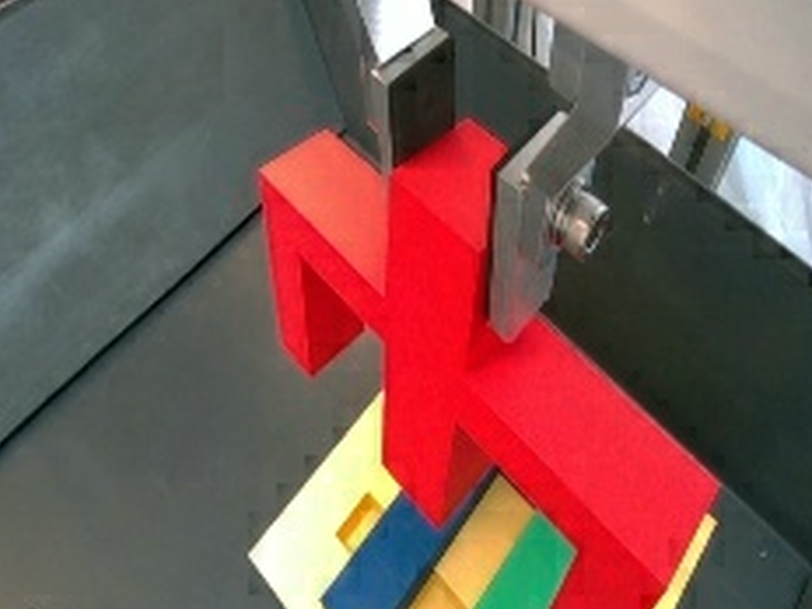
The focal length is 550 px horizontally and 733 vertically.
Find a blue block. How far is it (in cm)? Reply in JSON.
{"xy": [379, 582], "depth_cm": 33.4}
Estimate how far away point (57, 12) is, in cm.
46.0
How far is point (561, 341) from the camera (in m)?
0.160
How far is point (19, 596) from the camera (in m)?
0.408
